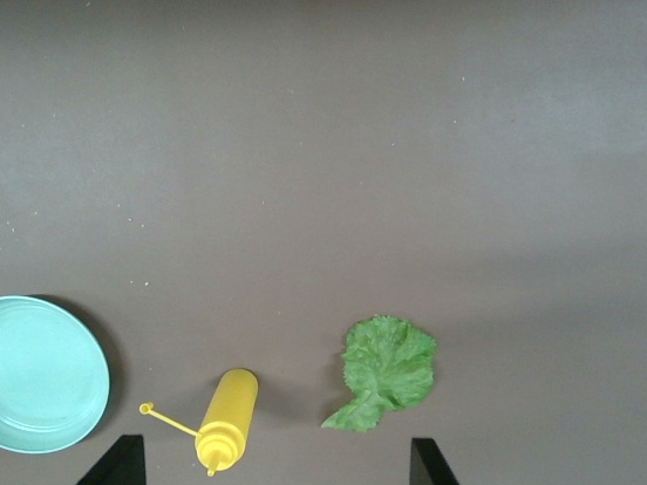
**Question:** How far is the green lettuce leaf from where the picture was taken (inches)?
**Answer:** Looking through the camera, the green lettuce leaf is about 21.5 inches away.

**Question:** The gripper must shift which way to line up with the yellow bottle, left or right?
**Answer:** To bring the tool in line with the yellow bottle, nudge it left.

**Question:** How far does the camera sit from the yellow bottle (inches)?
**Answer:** The photo places the yellow bottle at a depth of 16.7 inches.

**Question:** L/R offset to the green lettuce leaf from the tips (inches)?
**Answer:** The lateral move that lines the hand up with the green lettuce leaf is 4.2 inches right.

